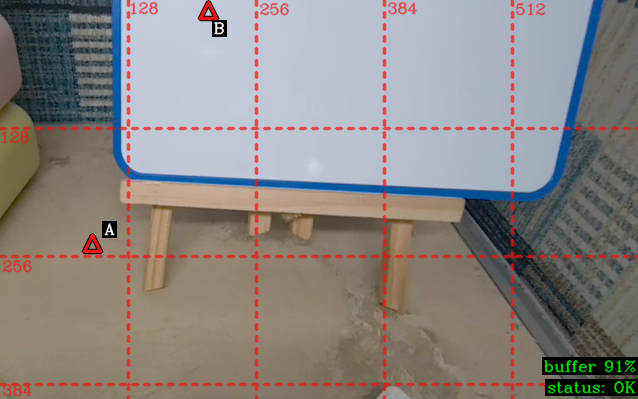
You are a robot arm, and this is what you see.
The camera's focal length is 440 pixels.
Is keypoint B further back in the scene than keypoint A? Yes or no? no
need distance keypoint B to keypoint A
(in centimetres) 20.1 centimeters
